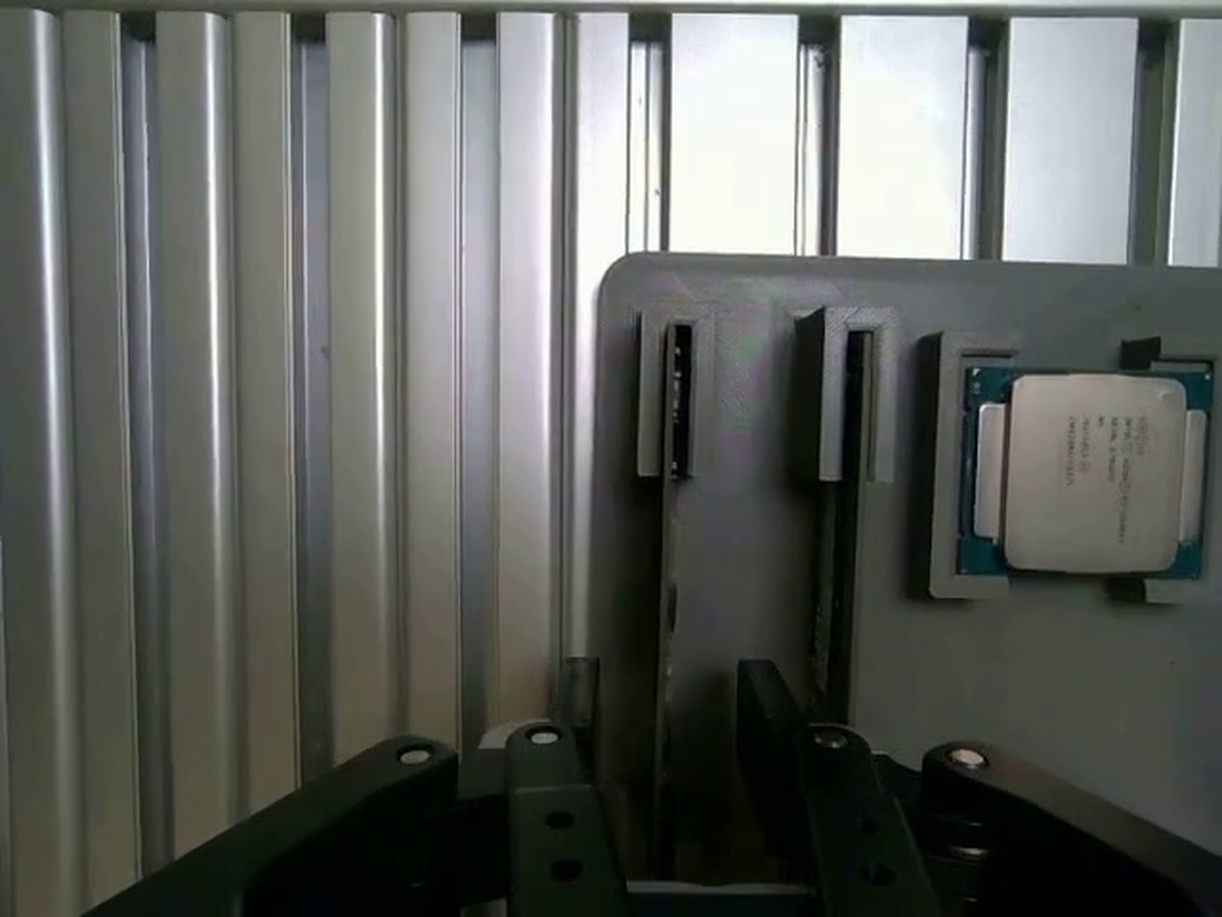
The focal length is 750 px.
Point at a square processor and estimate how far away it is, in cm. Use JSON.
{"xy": [1083, 463], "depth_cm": 15.7}
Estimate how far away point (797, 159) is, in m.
0.177
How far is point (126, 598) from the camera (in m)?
0.183
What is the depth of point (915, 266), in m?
0.170
